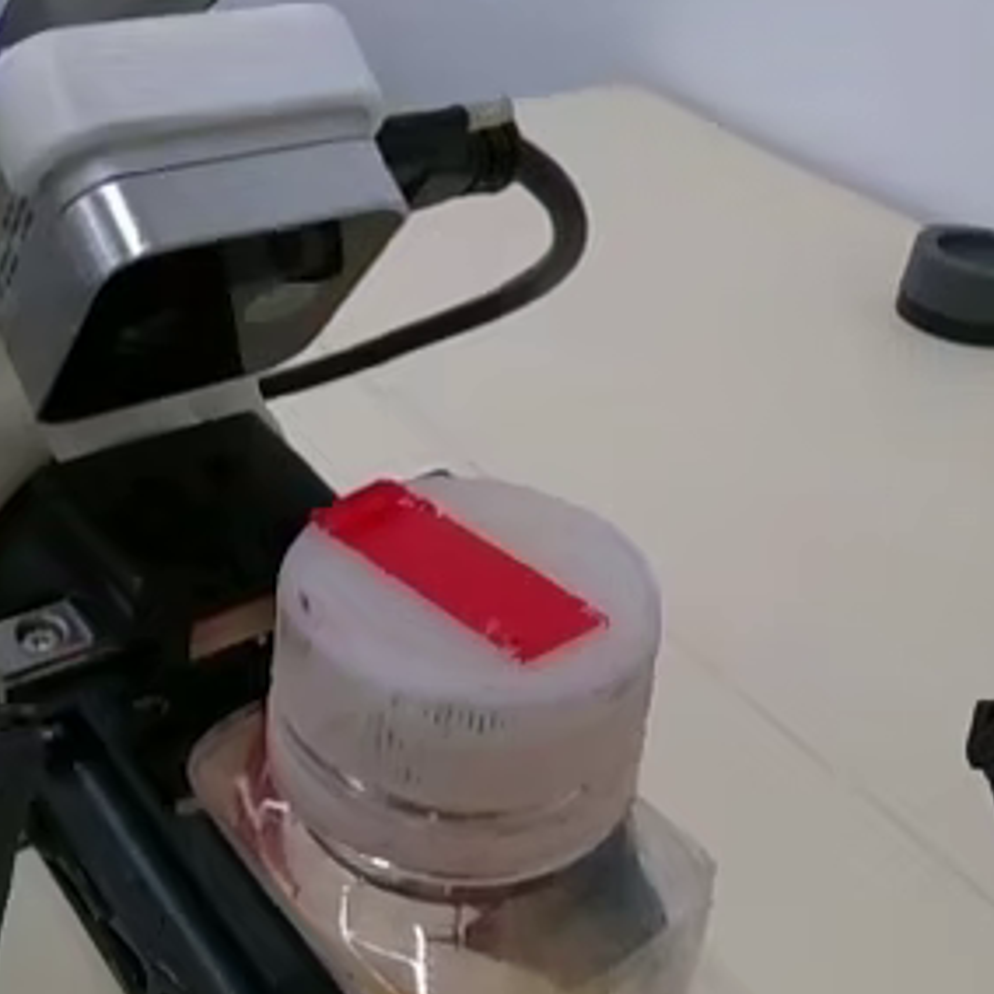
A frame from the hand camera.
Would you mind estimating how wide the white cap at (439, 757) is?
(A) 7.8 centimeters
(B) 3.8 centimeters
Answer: (B)
